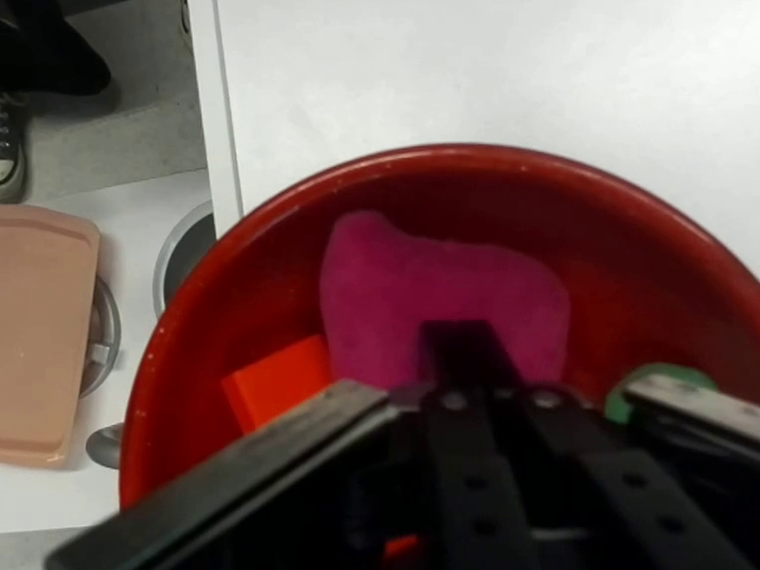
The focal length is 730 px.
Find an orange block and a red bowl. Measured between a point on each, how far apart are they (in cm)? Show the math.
Orange block: pixel (288, 377), depth ≈ 19.7 cm
Red bowl: pixel (673, 307), depth ≈ 17.9 cm
Gap across the image ≈ 9.7 cm
Depth gap = 19.7 − 17.9 = 1.8 cm
Distance = √(gap across the image² + depth gap²) = √(9.7² + 1.8²) = 9.9 cm
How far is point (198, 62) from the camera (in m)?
0.24
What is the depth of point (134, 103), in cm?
114.0
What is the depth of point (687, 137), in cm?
20.7
